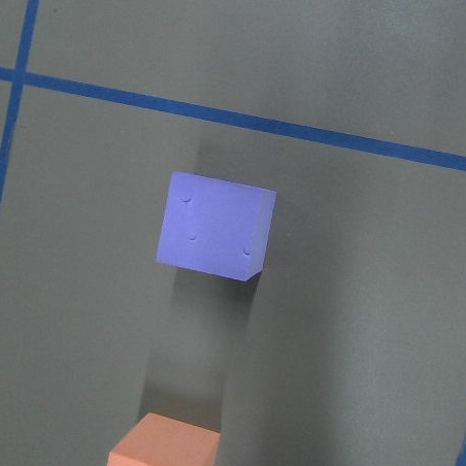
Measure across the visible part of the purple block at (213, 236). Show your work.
Physical span ≈ 5.8 cm
Edge pixels: (206, 272), (225, 182)
Apparent span = √((225 − 206)² + (272 − 182)²) = 92 px
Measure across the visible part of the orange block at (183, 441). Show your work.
Physical span ≈ 7.1 cm
Edge pixels: (120, 441), (219, 441)
Apparent span = 219 − 120 = 99 px
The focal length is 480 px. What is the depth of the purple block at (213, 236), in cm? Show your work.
Depth = focal length × physical span / apparent span = 480 × 5.8 / 92 = 30.3 cm
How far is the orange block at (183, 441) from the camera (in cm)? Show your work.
Depth = focal length × physical span / apparent span = 480 × 7.1 / 99 = 34.4 cm
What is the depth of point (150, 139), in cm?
36.8
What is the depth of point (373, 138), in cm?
34.3
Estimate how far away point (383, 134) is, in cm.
34.2
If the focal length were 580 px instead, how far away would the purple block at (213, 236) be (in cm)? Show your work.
Depth = focal length × physical span / apparent span = 580 × 5.8 / 92 = 36.6 cm
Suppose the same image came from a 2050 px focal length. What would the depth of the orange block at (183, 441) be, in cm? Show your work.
Depth = focal length × physical span / apparent span = 2050 × 7.1 / 99 = 147.0 cm
